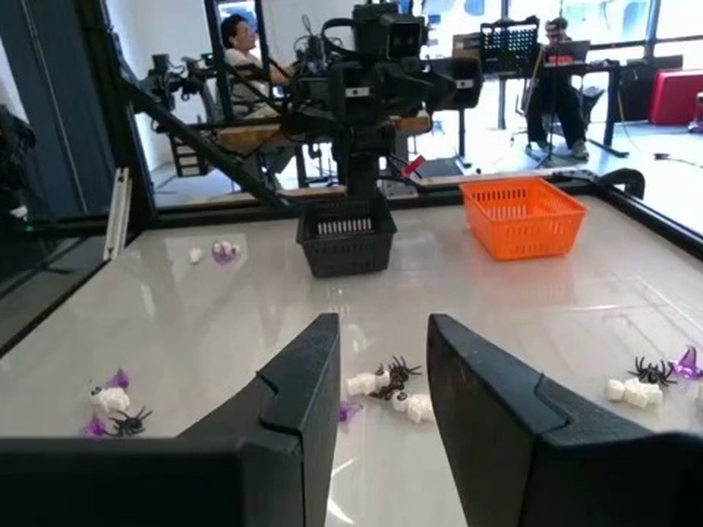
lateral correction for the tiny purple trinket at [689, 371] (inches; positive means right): 10
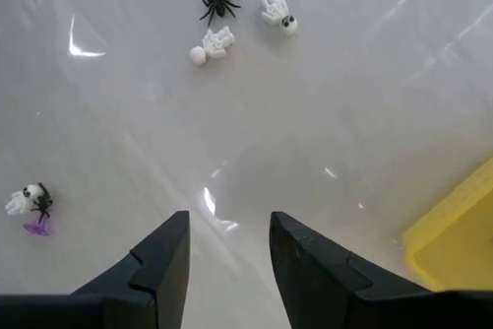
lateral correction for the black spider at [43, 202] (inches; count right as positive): -6
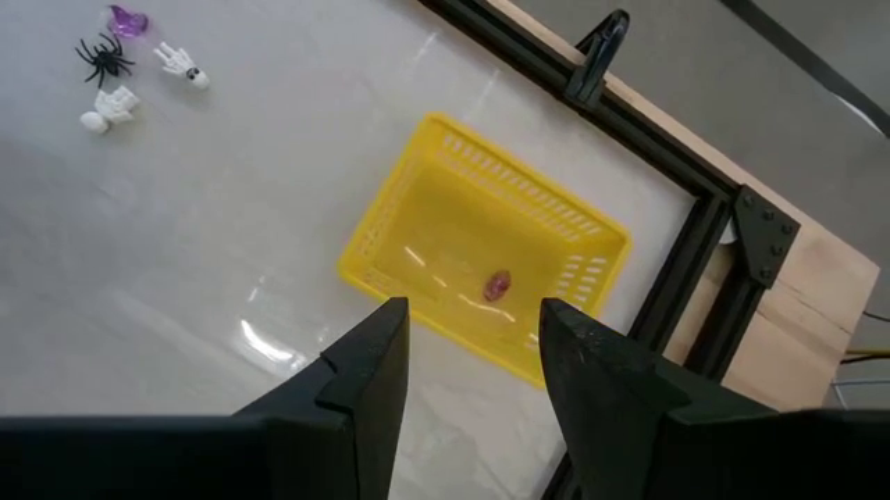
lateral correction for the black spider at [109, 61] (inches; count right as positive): -9
